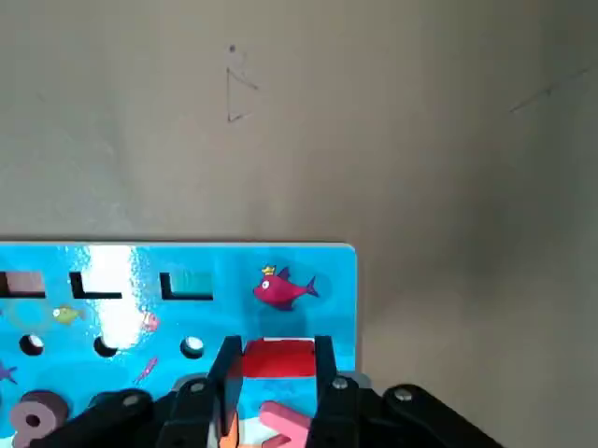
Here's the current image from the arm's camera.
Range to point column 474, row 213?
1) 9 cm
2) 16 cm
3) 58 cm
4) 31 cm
2
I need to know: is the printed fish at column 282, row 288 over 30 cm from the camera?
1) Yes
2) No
2
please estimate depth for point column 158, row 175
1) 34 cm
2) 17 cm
2
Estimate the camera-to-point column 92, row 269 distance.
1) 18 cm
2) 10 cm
1
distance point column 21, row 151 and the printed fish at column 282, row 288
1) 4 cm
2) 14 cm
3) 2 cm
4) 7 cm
2
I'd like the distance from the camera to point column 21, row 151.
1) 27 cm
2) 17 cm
2
